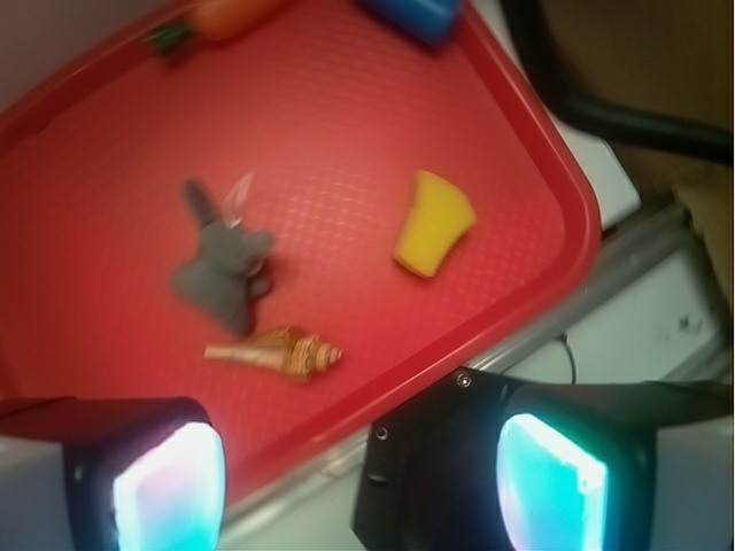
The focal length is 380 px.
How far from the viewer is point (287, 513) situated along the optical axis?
236 mm

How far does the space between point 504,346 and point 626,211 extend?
13.6cm

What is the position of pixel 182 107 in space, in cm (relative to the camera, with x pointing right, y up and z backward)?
(-11.4, 11.9, -25.3)

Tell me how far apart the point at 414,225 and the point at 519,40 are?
0.518ft

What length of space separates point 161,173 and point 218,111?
5.7 centimetres

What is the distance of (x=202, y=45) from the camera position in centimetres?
25.5

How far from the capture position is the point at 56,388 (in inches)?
9.44

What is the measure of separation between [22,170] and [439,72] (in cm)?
30.2

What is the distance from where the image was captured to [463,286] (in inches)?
9.99

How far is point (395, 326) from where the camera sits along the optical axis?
0.250 meters

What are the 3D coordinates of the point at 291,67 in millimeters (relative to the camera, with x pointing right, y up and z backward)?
(-40, 149, -258)

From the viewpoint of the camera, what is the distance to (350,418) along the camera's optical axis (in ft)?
0.747

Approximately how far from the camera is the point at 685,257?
0.255 m

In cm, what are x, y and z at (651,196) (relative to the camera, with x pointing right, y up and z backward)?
(22.0, 6.1, -25.9)

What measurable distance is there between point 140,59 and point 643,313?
1.294 feet

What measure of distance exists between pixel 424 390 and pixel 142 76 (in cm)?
28.3

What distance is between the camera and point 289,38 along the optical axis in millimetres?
258

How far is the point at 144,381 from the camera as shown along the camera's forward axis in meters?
0.242
